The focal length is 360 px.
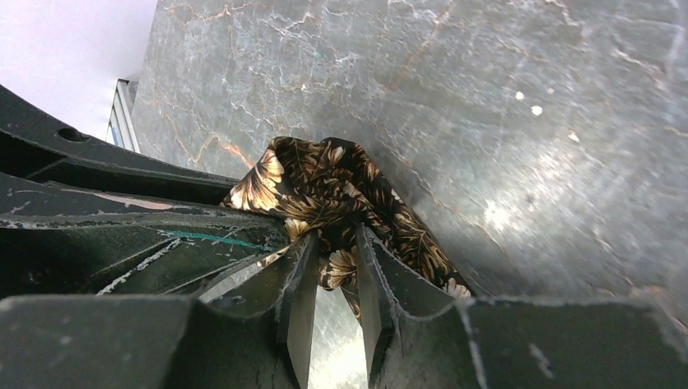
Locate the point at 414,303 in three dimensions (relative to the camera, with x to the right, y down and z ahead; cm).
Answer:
(1.4, 2.2, 7.3)

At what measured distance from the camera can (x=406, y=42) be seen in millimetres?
145

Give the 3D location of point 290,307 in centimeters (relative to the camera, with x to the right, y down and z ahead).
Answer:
(-1.1, 2.4, 7.4)

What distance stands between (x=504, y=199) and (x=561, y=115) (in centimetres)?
3.0

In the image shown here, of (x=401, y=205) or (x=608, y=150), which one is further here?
(x=401, y=205)

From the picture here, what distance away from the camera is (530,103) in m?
0.11

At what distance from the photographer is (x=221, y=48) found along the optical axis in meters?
0.27

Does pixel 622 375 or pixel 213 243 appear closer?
pixel 622 375

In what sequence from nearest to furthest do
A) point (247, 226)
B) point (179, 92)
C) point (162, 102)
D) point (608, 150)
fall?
1. point (608, 150)
2. point (247, 226)
3. point (179, 92)
4. point (162, 102)

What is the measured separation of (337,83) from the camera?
0.17 metres

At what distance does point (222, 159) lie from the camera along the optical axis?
26.4 centimetres

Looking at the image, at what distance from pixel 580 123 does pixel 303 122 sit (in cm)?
13.0

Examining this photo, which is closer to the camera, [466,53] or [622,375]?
[622,375]

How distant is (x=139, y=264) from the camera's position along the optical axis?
120mm

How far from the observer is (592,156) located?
10.0 centimetres

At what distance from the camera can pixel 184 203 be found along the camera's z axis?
0.389 feet

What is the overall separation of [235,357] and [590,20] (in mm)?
122

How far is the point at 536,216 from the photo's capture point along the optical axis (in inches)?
4.34

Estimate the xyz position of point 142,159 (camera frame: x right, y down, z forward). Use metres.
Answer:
(-0.074, -0.013, 0.129)

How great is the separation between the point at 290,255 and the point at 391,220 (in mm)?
43

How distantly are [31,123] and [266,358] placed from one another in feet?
0.40

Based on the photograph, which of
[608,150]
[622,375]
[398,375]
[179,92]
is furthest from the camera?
[179,92]

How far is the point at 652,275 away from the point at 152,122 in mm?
428
